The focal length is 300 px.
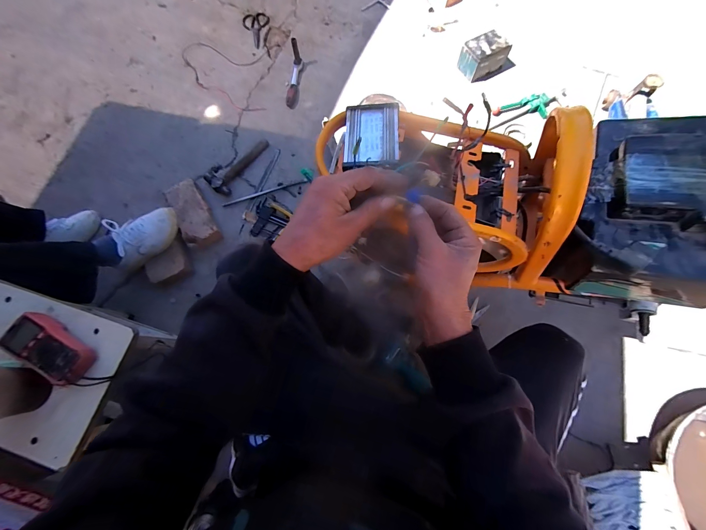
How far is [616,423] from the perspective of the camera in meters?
0.796

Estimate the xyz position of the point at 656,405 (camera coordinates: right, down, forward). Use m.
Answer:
(0.797, 0.368, 0.786)

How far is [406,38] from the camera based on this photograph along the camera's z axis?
121.4cm

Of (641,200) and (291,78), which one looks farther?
(291,78)

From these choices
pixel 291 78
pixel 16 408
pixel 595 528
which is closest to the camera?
pixel 16 408

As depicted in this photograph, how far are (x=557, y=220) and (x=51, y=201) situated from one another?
4.646 ft

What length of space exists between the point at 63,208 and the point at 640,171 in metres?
1.467

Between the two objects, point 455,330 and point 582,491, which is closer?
point 455,330

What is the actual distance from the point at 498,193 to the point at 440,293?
22.5 cm

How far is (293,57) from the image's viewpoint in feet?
3.839

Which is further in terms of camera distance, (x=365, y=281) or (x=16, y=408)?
(x=365, y=281)

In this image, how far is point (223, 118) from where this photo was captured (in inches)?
43.77

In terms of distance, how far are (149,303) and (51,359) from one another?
43.6cm

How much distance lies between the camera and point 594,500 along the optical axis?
1.998 ft

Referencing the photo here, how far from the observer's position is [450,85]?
112.8 centimetres

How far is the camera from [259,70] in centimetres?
120.1

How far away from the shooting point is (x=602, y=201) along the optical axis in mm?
362

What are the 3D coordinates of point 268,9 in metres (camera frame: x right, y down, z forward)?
(-0.369, -1.114, 1.312)

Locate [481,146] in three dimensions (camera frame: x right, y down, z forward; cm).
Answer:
(18.8, -17.3, 43.9)

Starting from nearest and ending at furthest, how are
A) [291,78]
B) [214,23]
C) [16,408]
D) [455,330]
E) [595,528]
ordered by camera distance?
[455,330]
[16,408]
[595,528]
[291,78]
[214,23]

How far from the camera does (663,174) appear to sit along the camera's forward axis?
1.048 feet

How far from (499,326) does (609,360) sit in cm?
31.6

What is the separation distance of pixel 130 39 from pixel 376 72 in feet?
3.533
